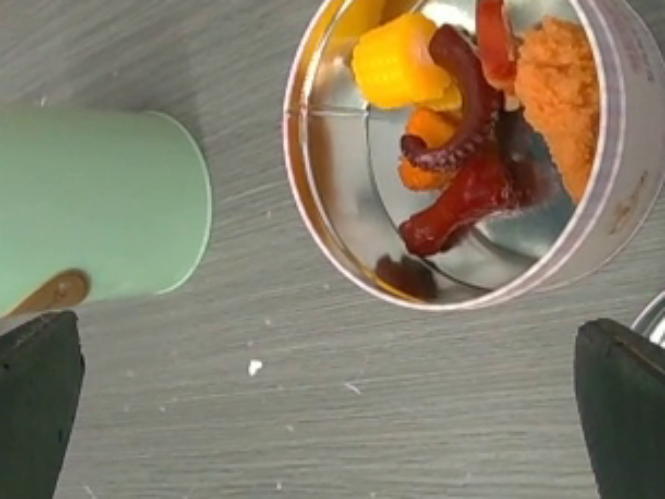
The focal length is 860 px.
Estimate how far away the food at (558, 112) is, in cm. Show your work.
Physical size ≈ 5.5 cm
Edge pixels: (558, 20), (558, 173)
Apparent size = 173 − 20 = 153 px
Distance from the camera = focal length × physical size ÷ apparent size = 860 × 5.5 ÷ 153 = 30.9 cm
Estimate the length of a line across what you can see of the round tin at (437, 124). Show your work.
Physical size ≈ 14.7 cm
Edge pixels: (287, 162), (663, 68)
Apparent size = √((663 − 287)² + (162 − 68)²) = 388 px
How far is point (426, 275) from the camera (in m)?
0.360
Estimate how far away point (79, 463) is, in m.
0.559
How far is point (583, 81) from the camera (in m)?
0.290
